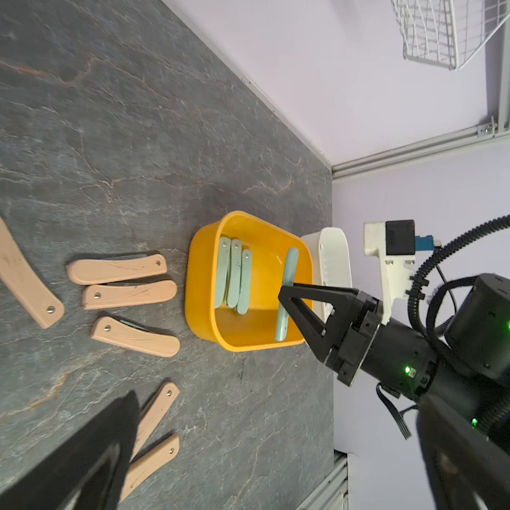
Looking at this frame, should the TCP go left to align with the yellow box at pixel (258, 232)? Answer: yes
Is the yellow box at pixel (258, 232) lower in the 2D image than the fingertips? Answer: No.
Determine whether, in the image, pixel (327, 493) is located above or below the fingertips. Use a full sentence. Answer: In the image, pixel (327, 493) is below the fingertips.
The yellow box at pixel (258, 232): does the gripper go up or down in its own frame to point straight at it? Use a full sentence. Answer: For pointing at the yellow box at pixel (258, 232), the required vertical shift in the gripper's own frame is down.
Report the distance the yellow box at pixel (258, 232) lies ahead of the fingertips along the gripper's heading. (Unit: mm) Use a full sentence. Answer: Along where the gripper points, the separation between its tips and the yellow box at pixel (258, 232) is 337mm.
